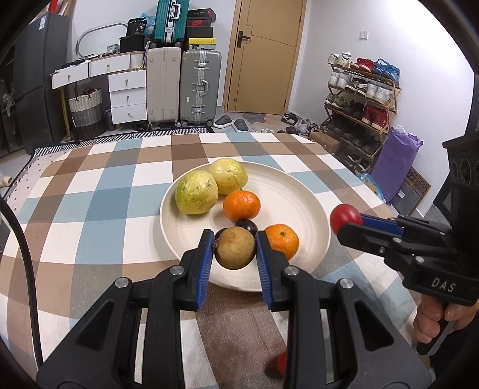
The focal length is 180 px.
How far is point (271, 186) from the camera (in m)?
0.275
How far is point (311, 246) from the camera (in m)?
0.190
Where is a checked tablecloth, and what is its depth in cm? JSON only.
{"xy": [89, 209], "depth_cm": 19.5}
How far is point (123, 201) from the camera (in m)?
0.220
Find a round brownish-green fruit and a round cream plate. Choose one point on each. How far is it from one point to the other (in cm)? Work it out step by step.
Round brownish-green fruit: at (235, 252), depth ≈ 10.5 cm
Round cream plate: at (299, 191), depth ≈ 25.4 cm
Difference in the image plane ≈ 9.8 cm
Depth difference = 25.4 - 10.5 = 14.9 cm
Straight-line distance = sqrt(difference in the image plane^2 + depth difference^2) = sqrt(9.8^2 + 14.9^2) = 17.8 cm
